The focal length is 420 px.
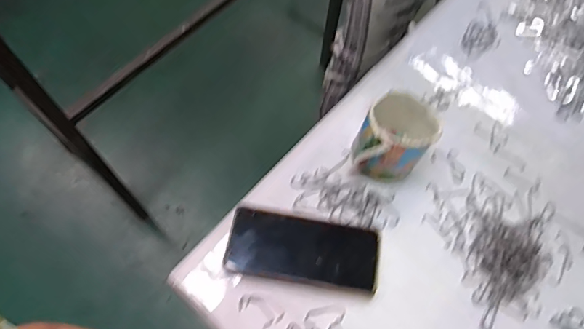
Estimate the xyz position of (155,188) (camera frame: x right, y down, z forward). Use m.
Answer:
(-0.449, 0.077, 1.388)

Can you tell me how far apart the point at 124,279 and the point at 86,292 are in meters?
0.109

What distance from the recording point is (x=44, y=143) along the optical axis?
1459 mm

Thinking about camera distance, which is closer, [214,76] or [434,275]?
[434,275]

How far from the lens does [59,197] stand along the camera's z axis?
4.478 ft

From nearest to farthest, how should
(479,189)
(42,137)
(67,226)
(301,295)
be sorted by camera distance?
1. (301,295)
2. (479,189)
3. (67,226)
4. (42,137)

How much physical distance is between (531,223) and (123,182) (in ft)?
4.028

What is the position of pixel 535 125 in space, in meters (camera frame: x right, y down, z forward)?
(0.324, -0.052, 0.563)

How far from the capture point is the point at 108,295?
123.7 centimetres

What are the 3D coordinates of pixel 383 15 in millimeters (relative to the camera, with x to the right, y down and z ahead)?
(210, -339, 966)

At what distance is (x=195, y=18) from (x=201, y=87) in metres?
0.277

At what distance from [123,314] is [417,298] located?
1.014 metres

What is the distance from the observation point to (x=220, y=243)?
19.13 inches

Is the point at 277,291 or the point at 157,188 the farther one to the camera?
the point at 157,188

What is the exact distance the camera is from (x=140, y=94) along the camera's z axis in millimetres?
1494

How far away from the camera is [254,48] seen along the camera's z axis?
1.572 metres

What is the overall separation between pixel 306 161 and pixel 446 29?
12.16 inches

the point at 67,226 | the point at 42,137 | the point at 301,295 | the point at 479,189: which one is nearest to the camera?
the point at 301,295

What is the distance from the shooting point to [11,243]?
1290 mm

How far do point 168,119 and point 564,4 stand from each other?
3.899 ft

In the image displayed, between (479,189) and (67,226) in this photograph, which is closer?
(479,189)

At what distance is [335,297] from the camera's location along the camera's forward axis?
45.9cm

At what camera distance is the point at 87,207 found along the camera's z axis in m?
1.363
